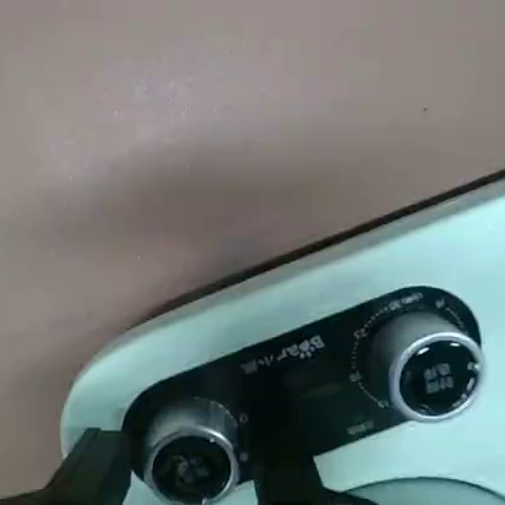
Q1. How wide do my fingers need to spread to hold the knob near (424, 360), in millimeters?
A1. about 36 mm

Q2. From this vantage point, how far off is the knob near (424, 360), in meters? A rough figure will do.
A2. about 0.15 m

